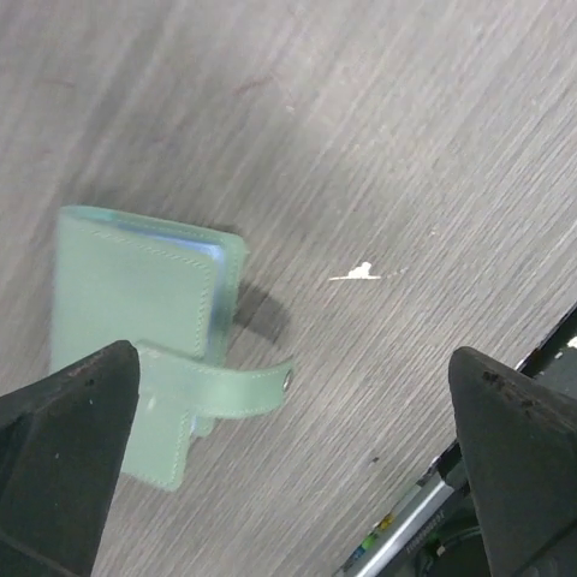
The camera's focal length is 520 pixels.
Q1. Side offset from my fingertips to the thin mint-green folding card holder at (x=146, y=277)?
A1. 2.2 inches to the left

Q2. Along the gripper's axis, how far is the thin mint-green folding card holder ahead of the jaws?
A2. 2.0 inches

